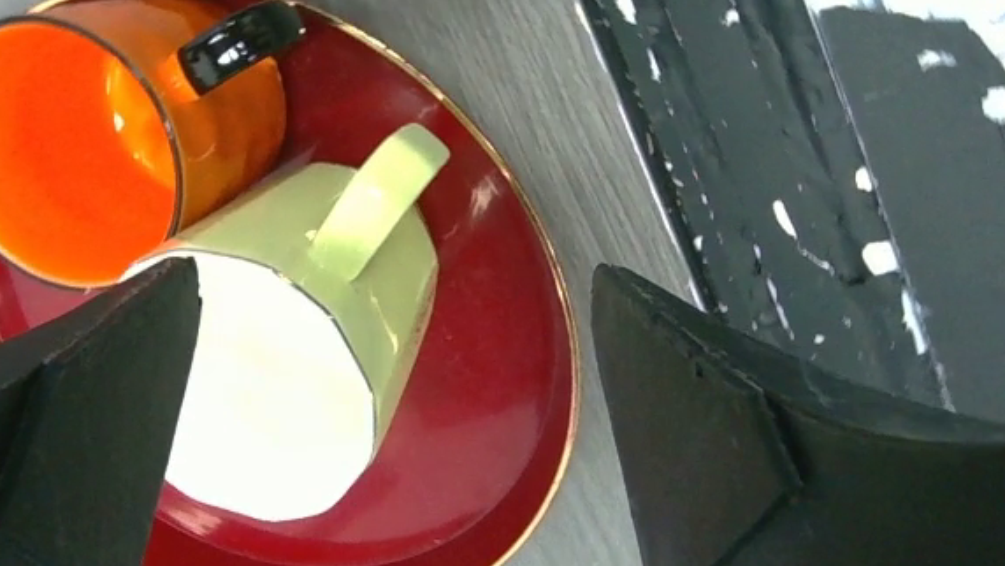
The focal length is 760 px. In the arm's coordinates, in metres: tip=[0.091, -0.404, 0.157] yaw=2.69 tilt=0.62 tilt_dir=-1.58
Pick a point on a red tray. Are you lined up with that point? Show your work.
Red tray: pixel (445, 505)
Where the gripper would land if lowered straight down: (511, 118)
Gap right in the picture ≈ -0.022 m
Gap up in the picture ≈ -0.181 m
Picture right, in the arm's axes = (cos(yaw), sin(yaw)) = (cos(2.69), sin(2.69)) = (-0.900, 0.436)
Picture up, in the arm's axes = (-sin(yaw), cos(yaw)) = (-0.436, -0.900)
Move = gap right · picture right + gap up · picture up = -0.022 · (-0.900, 0.436) + (-0.181) · (-0.436, -0.900) = (0.099, 0.153) m
New position = tip + move = (0.091, -0.404) + (0.099, 0.153) = (0.190, -0.251) m
Length of the move = √(0.099² + 0.153²) = 0.182 m
Lined up (within 0.02 m)? 0.182 ≥ 0.02, so no
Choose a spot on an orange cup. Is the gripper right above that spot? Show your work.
Orange cup: pixel (108, 101)
Where the gripper would land if lowered straight down: (511, 118)
Gap right in the picture ≈ -0.158 m
Gap up in the picture ≈ 0.001 m
Picture right, in the arm's axes = (cos(yaw), sin(yaw)) = (cos(2.69), sin(2.69)) = (-0.900, 0.436)
Picture up, in the arm's axes = (-sin(yaw), cos(yaw)) = (-0.436, -0.900)
Move = gap right · picture right + gap up · picture up = -0.158 · (-0.900, 0.436) + 0.001 · (-0.436, -0.900) = (0.142, -0.070) m
New position = tip + move = (0.091, -0.404) + (0.142, -0.070) = (0.233, -0.474) m
Length of the move = √(0.142² + (-0.070)²) = 0.158 m
Lined up (within 0.02 m)? 0.158 ≥ 0.02, so no
